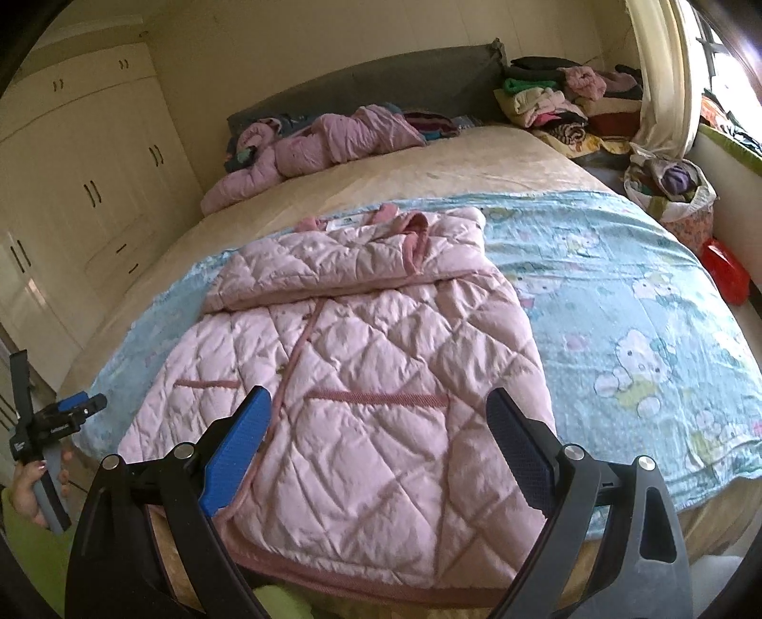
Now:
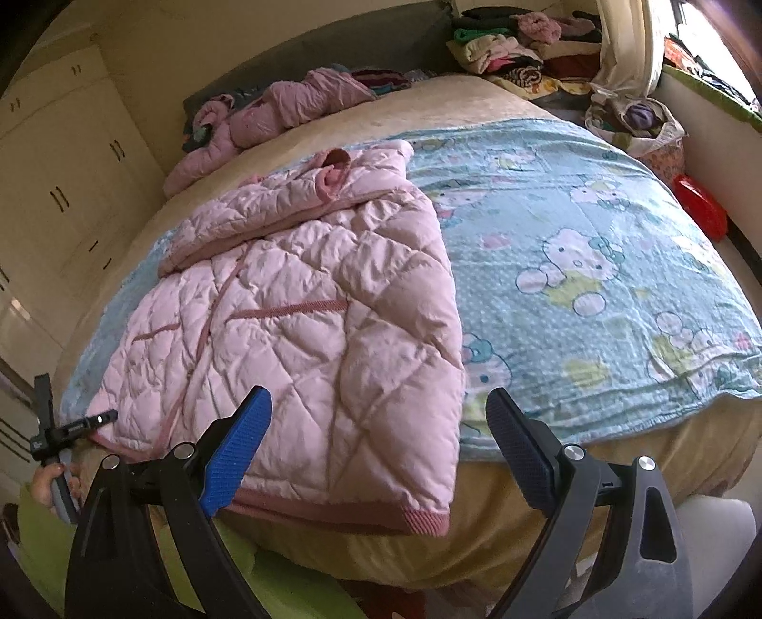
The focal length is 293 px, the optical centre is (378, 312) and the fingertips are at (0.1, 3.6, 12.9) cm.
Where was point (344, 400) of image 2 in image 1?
[454, 500]
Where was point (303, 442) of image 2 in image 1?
[415, 539]
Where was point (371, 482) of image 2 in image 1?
[491, 574]
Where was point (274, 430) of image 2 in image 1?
[382, 526]
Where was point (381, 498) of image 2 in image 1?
[500, 586]
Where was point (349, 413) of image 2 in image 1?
[460, 512]
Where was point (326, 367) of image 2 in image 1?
[431, 466]
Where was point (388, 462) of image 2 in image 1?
[508, 558]
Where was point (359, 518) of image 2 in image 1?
[468, 600]
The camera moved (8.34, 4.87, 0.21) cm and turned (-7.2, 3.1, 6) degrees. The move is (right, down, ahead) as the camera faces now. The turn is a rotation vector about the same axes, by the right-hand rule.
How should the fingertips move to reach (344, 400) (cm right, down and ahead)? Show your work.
In image 1: (454, 500)
Lens distortion: too large to triangulate
Estimated depth ~ 19.5 cm
Right of the camera ~ -2.4 cm
Down from the camera ~ 6.1 cm
Offset = (right, down, depth) - fingertips = (-2.4, 6.1, 19.5) - (0.1, 3.6, 12.9) = (-2.5, 2.5, 6.6) cm
Between the fingers? no
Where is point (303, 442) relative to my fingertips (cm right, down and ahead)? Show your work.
In image 1: (415, 539)
Lens distortion: too large to triangulate
Estimated depth ~ 18.3 cm
Right of the camera ~ -5.2 cm
Down from the camera ~ 8.9 cm
Offset = (right, down, depth) - fingertips = (-5.2, 8.9, 18.3) - (0.1, 3.6, 12.9) = (-5.3, 5.3, 5.4) cm
Between the fingers? no
